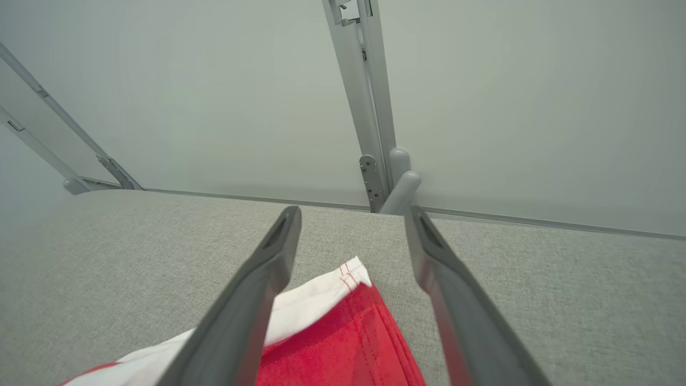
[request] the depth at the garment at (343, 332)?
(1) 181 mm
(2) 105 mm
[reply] 1
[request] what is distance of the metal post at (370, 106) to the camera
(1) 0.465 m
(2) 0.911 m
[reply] 1
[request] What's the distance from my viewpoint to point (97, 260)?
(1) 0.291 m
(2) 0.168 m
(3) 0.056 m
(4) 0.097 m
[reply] 1
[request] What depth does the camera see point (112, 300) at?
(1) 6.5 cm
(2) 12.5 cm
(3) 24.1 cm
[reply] 3
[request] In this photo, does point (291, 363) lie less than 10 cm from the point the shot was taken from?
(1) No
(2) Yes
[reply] 1
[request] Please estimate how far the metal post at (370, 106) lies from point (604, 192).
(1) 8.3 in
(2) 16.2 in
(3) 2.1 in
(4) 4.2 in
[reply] 2
